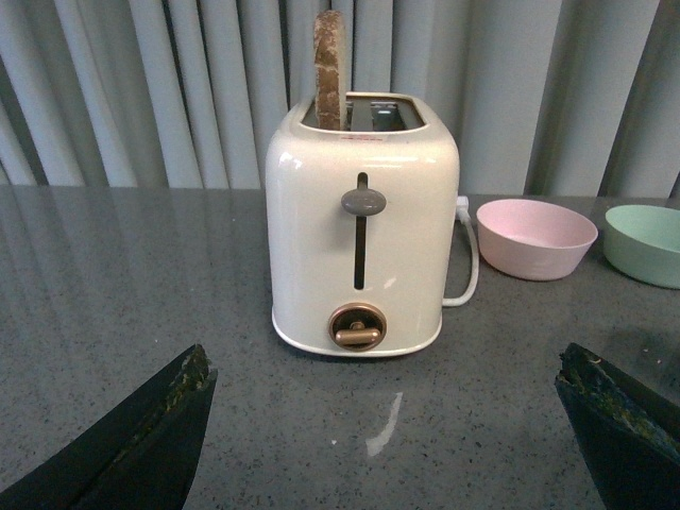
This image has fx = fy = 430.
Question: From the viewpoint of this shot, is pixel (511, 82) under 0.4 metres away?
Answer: No

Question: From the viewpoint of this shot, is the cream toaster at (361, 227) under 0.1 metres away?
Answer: No

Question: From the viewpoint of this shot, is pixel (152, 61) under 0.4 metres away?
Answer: No

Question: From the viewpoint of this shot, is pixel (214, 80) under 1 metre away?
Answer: Yes

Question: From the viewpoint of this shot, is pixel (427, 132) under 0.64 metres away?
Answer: Yes

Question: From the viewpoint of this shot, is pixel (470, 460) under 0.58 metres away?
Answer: Yes

